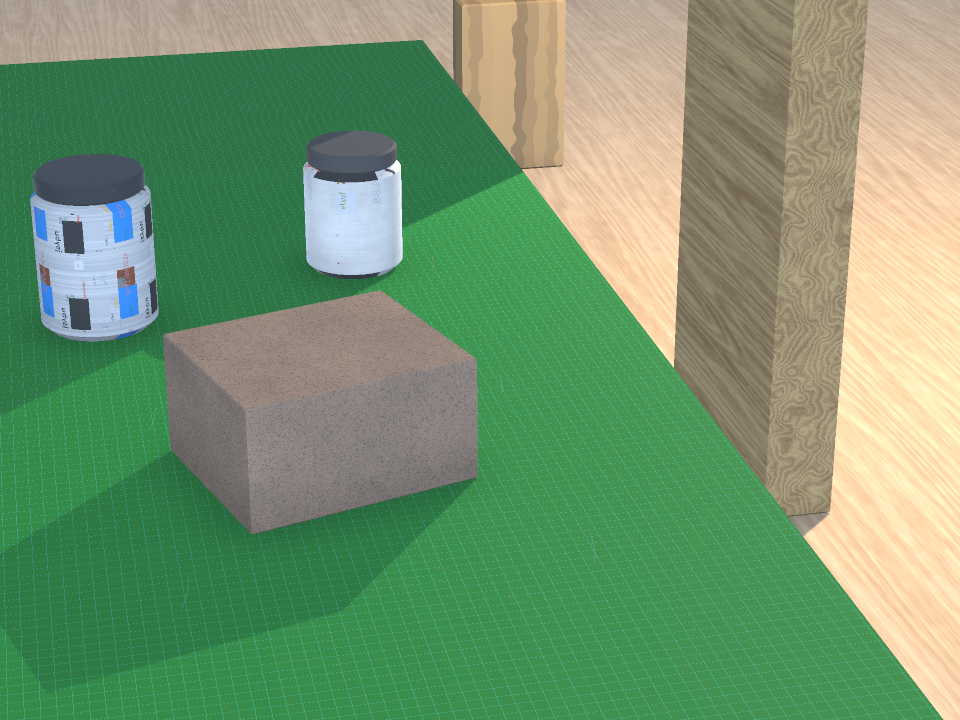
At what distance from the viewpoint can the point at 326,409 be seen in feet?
4.198

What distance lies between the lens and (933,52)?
491.1cm

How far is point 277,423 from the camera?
1266mm

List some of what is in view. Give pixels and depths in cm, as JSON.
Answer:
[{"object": "jar", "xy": [94, 247], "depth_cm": 153.2}]

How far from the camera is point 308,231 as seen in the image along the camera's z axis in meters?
1.687

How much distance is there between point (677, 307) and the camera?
304.4cm

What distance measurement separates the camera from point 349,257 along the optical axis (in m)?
1.672

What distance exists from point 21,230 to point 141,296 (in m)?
0.273

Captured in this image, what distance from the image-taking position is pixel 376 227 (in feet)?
5.470

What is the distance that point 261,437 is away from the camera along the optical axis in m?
1.263

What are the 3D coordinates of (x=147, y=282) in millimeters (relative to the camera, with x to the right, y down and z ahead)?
(-253, -59, 1572)

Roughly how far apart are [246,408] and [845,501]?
1.683m

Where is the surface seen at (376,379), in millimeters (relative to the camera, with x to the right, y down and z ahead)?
(-65, 12, 1293)

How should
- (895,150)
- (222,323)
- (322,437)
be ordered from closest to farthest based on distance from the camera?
(322,437)
(222,323)
(895,150)

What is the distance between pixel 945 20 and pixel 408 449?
4.155 metres

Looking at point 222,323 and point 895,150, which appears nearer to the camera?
point 222,323

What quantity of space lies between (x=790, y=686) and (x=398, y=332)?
37.9 cm

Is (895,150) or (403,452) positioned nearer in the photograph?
(403,452)
